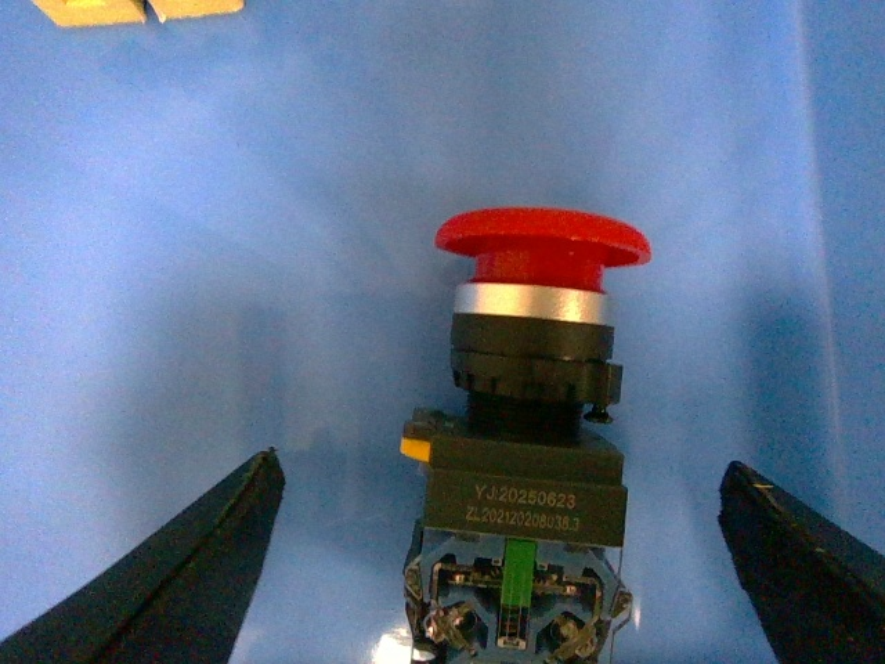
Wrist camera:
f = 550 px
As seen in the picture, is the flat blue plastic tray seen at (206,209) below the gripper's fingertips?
No.

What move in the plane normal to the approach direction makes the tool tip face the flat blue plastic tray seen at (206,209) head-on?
Translate 6 cm to the left and 3 cm up.

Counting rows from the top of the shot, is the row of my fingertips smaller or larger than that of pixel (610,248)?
The row number is larger for the fingertips.

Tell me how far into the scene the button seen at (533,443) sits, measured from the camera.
Around 9 cm.

